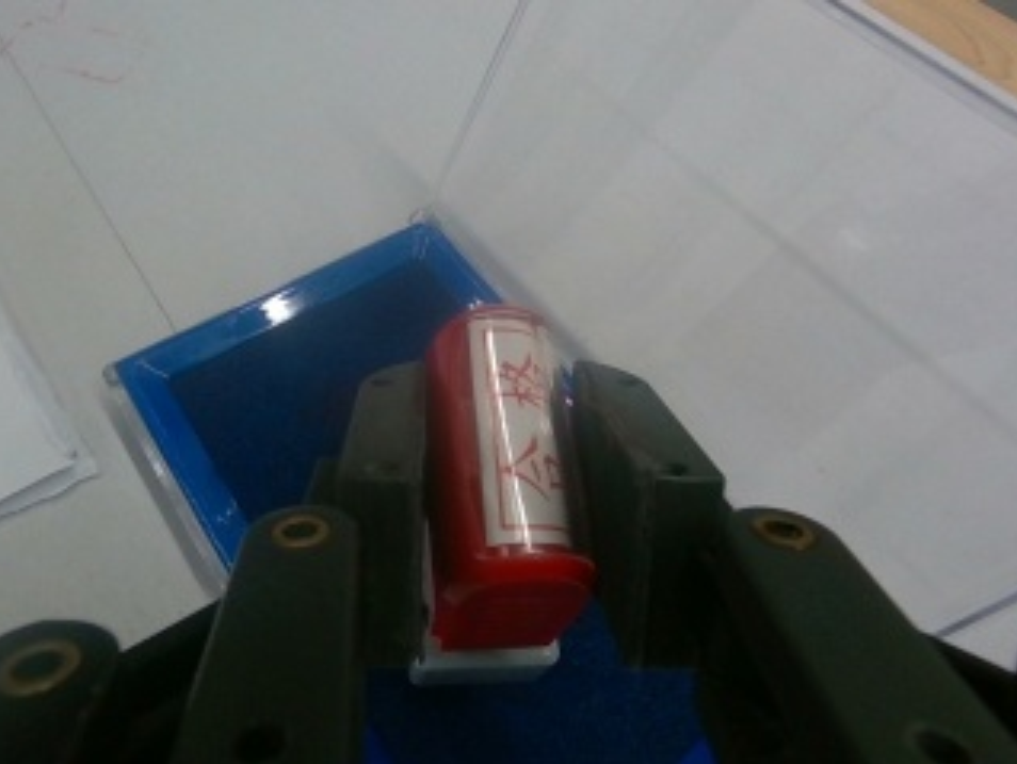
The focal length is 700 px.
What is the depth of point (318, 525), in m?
0.071
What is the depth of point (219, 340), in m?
0.152
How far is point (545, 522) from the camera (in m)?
0.085
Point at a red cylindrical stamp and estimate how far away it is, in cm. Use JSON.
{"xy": [510, 567], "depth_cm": 8.2}
